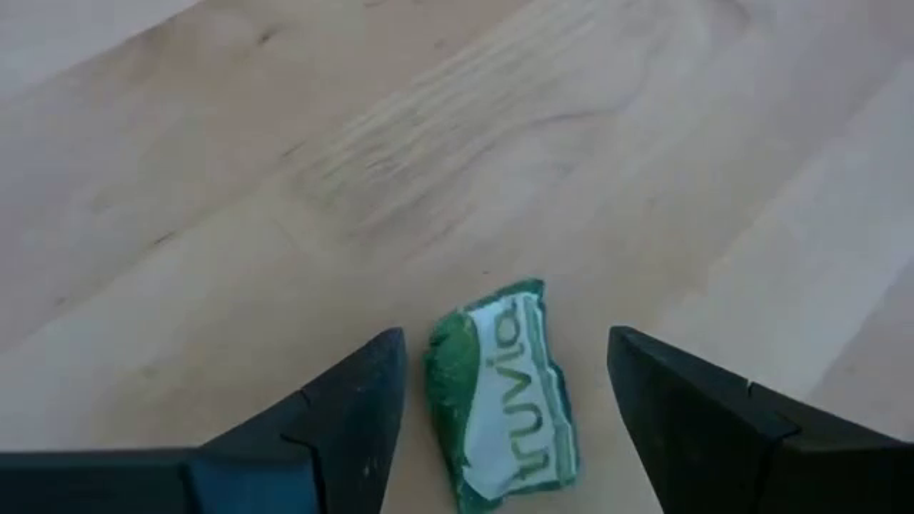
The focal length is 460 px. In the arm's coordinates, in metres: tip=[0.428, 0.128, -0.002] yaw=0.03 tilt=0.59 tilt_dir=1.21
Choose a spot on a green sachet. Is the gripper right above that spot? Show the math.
Green sachet: pixel (500, 406)
Where the gripper would land: (503, 342)
Error right in the image ≈ -0.003 m
Error up in the image ≈ -0.014 m
Image right, in the arm's axes = (cos(yaw), sin(yaw)) = (cos(0.03), sin(0.03)) = (1.000, 0.030)
Image up, in the arm's axes = (-sin(yaw), cos(yaw)) = (-0.030, 1.000)
Move = error right * image right + error up * image up = -0.003 * (1.000, 0.030) + (-0.014) * (-0.030, 1.000) = (-0.003, -0.014) m
New position = tip + move = (0.428, 0.128) + (-0.003, -0.014) = (0.425, 0.114) m
Distance to move = sqrt((-0.003)^2 + (-0.014)^2) = 0.014 m
Lined up (within 0.02 m)? 0.014 < 0.02, so yes
